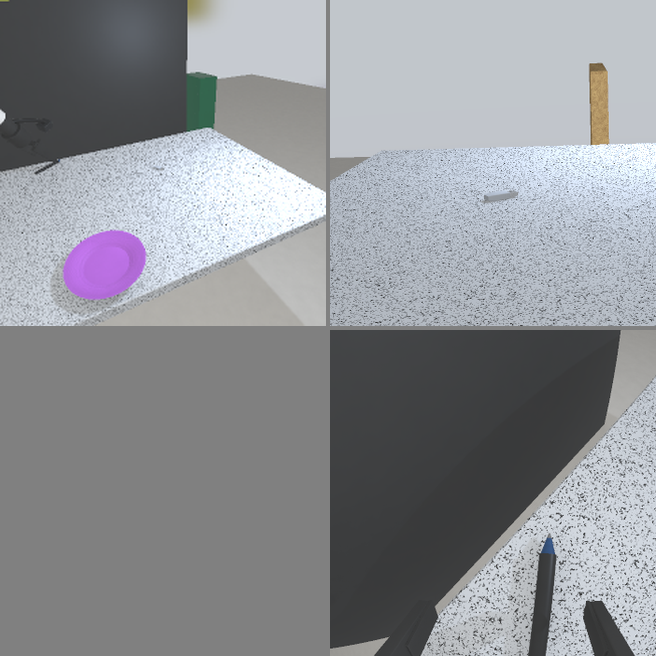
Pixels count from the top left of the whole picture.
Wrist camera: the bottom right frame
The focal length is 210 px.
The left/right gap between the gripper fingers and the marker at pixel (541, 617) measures 20 mm right.
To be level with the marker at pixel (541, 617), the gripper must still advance 13 mm.
